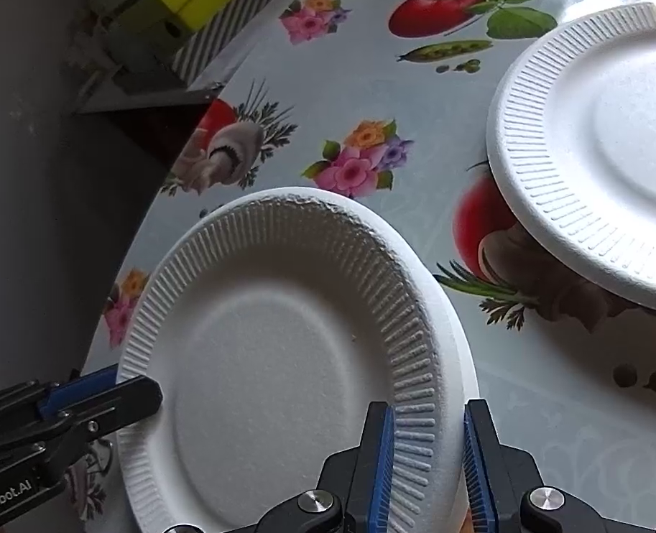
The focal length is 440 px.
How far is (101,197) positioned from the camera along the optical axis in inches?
38.06

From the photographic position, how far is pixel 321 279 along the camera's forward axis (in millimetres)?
163

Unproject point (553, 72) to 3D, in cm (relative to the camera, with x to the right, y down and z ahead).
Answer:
(9.7, -9.1, 16.7)

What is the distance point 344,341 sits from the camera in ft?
0.50

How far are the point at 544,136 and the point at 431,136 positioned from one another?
0.184 ft

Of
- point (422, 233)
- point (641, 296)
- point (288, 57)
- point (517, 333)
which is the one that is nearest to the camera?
point (641, 296)

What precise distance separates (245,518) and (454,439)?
9.8 cm

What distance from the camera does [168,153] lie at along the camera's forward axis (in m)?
0.98

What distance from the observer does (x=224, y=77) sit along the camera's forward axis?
385mm

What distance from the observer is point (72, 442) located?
0.480 ft

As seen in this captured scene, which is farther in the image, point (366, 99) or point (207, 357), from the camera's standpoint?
point (366, 99)

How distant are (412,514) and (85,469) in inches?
9.60

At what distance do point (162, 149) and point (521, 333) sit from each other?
39.83 inches

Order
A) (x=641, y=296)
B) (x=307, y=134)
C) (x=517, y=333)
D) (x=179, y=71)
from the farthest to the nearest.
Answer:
(x=179, y=71) → (x=307, y=134) → (x=517, y=333) → (x=641, y=296)

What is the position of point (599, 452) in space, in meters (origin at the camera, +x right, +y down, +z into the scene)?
(0.078, 0.055, 0.103)

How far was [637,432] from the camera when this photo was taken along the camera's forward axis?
9.9 centimetres

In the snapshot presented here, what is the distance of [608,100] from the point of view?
0.501ft

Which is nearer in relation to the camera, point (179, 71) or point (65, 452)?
point (65, 452)

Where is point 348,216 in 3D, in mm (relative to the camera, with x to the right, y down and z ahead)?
(7, -17, 151)

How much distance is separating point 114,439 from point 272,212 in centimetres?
17.6

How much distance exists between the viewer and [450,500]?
0.337 feet

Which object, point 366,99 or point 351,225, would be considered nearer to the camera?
point 351,225

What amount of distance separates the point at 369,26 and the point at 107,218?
3.001 feet
